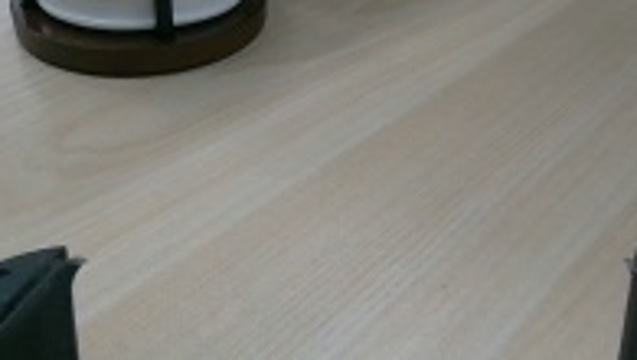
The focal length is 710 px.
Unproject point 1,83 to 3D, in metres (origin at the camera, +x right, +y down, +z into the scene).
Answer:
(-0.119, -0.036, 0.264)

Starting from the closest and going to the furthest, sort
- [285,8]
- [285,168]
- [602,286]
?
[602,286] < [285,168] < [285,8]

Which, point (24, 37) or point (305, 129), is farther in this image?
point (24, 37)

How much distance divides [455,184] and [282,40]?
112mm

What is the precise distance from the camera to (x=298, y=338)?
17.2 cm

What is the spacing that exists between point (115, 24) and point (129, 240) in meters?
0.103

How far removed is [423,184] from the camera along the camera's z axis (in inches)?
8.88

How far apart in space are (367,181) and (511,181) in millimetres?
46

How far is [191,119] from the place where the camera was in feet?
0.817

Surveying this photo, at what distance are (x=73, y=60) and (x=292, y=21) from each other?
3.84 inches

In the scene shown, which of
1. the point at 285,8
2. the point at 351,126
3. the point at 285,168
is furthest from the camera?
the point at 285,8

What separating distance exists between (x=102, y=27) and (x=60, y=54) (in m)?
0.019

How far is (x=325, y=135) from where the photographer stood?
0.806 ft

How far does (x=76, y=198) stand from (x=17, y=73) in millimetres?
85

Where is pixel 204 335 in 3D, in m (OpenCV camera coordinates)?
(-0.028, 0.038, 0.172)

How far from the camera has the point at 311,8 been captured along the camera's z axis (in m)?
0.328

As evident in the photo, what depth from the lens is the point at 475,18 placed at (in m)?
0.326

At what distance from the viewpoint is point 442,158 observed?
0.237 meters

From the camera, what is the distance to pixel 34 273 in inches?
3.38

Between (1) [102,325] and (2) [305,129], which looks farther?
(2) [305,129]

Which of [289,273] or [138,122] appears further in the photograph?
[138,122]

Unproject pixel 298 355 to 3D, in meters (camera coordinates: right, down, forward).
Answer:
(-0.005, 0.042, 0.168)

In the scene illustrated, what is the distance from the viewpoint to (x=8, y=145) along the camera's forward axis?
232 mm
